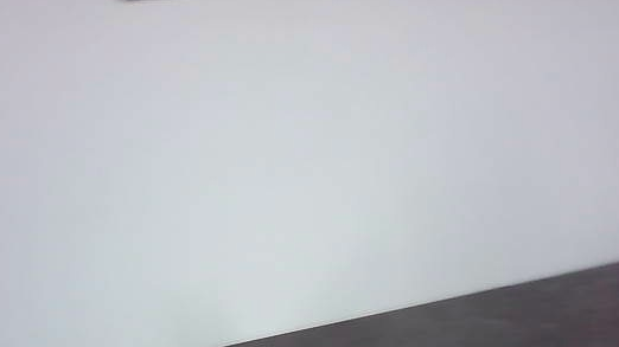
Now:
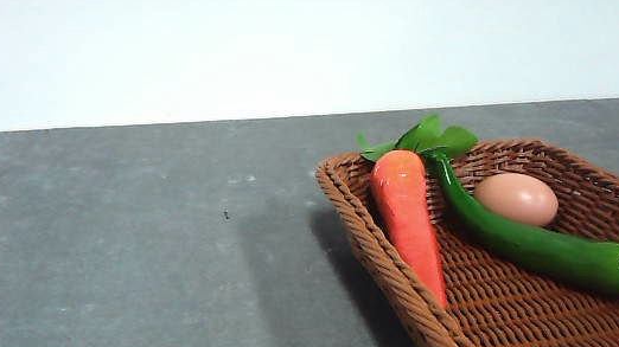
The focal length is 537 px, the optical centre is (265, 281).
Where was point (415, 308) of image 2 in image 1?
out of view
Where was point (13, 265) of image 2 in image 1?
out of view
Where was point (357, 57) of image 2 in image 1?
[308, 286]
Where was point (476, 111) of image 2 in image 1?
[416, 314]
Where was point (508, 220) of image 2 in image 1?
out of view
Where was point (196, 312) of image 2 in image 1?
out of view
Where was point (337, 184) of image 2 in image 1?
out of view
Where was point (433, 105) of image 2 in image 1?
[379, 310]
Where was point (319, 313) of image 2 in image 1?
out of view
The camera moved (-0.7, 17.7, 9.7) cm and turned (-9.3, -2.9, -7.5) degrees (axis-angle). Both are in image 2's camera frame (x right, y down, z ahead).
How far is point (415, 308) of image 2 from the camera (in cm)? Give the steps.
Same point in image 1: out of view, so can't triangulate
Estimated depth ≈ 24.9 cm
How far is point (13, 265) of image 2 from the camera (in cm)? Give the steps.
Same point in image 1: out of view, so can't triangulate
Estimated depth ≈ 40.9 cm
